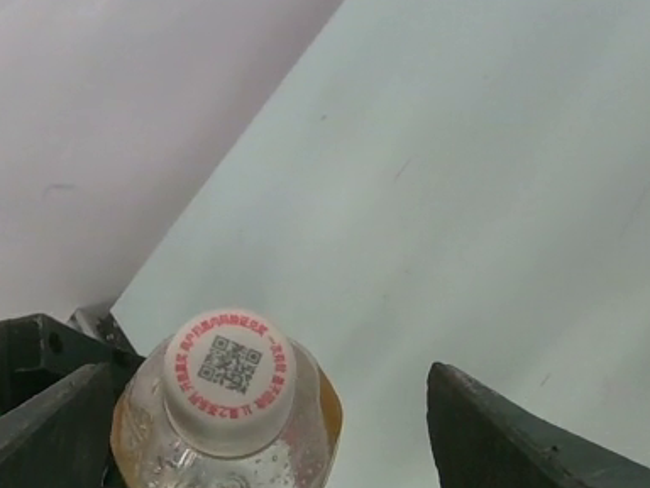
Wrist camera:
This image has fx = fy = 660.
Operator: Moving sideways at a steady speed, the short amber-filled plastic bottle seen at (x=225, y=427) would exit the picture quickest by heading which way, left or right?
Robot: left
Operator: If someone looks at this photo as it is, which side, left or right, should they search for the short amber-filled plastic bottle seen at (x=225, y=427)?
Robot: left
